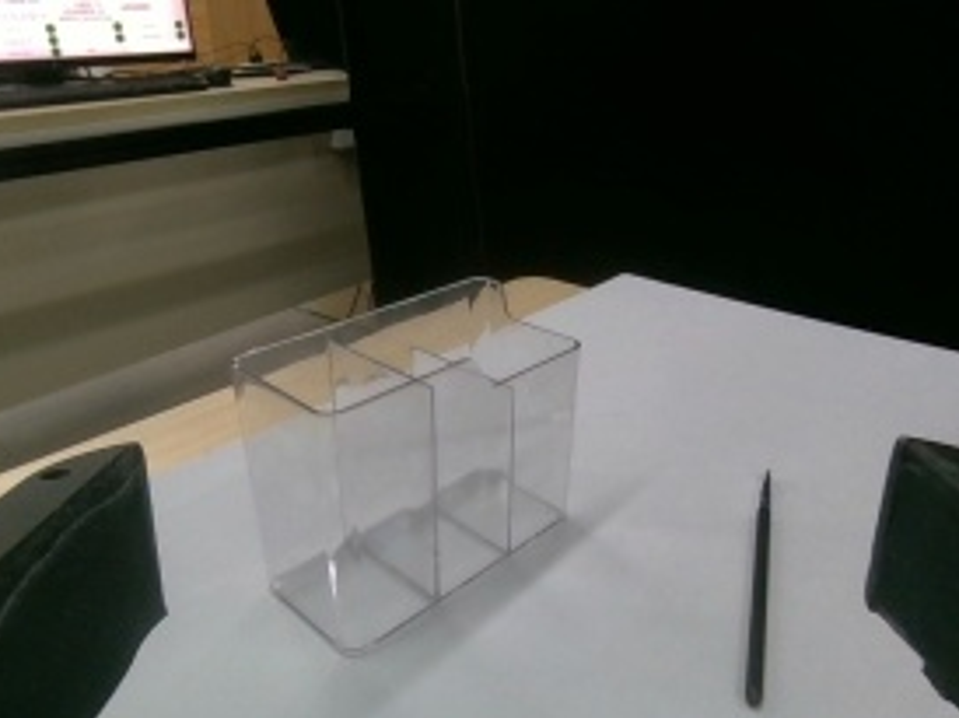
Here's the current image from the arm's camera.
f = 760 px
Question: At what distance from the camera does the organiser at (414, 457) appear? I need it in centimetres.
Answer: 25.9 centimetres.

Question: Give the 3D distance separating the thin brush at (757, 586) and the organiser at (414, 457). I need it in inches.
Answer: 5.9 inches.

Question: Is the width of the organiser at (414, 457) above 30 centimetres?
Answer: No.

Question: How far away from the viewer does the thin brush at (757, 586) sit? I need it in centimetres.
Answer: 29.8 centimetres.

